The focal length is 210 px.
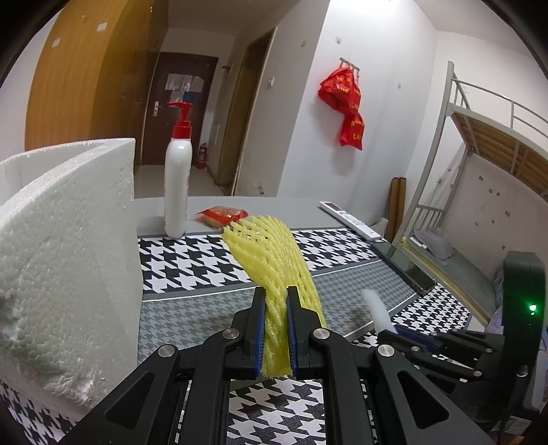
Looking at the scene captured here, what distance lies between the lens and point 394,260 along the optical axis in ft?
1.256

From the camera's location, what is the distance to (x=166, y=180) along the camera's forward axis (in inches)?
9.96

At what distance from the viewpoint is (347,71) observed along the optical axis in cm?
104.6

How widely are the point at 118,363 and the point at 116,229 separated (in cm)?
9.0

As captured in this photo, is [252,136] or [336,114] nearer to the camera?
[336,114]

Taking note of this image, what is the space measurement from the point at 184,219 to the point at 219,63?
12.506 ft

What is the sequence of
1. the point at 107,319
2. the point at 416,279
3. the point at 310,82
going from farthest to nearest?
the point at 310,82, the point at 416,279, the point at 107,319

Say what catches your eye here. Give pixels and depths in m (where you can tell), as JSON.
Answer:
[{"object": "red packet", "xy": [223, 215], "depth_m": 0.352}, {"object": "white styrofoam box", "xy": [65, 260]}, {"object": "stick", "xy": [375, 308], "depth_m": 0.206}, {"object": "yellow foam net sleeve", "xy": [271, 260]}, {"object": "white pump bottle", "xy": [178, 191], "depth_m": 0.264}]

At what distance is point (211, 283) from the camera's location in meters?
0.242

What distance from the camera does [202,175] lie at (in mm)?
3018

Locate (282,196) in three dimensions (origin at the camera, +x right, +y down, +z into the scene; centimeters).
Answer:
(4.5, -29.6, 147.1)

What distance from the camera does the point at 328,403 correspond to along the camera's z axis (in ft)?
0.162

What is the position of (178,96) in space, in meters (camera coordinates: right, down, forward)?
(-1.605, -2.362, 2.641)

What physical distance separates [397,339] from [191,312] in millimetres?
201

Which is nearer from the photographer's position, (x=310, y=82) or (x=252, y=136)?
(x=310, y=82)

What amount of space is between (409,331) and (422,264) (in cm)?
131.8

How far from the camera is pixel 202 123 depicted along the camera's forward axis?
10.211 feet

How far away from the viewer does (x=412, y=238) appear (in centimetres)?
131.8
